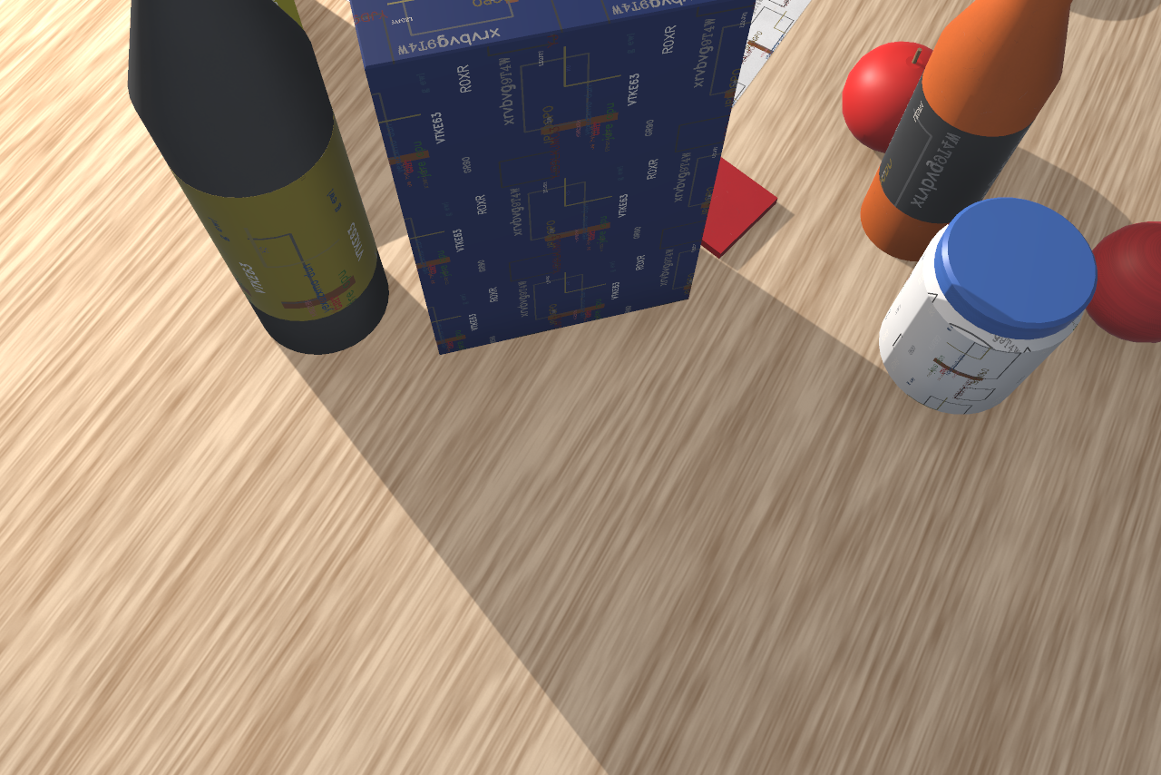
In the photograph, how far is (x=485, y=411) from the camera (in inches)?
21.36

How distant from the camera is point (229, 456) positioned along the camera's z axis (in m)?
0.530

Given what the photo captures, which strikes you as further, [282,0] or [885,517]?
[282,0]

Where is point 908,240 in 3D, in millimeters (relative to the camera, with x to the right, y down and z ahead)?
(191, -86, 570)

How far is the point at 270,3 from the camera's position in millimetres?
387

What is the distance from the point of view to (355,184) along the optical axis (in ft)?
1.582

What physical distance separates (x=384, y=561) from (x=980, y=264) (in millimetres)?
331

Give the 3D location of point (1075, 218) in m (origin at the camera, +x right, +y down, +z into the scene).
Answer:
(0.304, -0.104, 0.602)

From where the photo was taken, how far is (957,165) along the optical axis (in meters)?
0.505

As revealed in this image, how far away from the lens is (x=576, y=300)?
54.0 centimetres

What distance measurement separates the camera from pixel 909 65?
22.47 inches

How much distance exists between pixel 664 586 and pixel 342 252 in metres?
0.235

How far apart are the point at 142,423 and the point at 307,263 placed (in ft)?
0.485

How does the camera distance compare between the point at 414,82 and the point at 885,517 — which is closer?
the point at 414,82

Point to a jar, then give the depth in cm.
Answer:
(987, 305), 45.8 cm

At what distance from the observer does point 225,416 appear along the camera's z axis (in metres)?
0.539

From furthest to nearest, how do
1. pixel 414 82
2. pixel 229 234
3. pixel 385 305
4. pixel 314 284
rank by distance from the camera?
pixel 385 305 → pixel 314 284 → pixel 229 234 → pixel 414 82

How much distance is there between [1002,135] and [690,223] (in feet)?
0.519
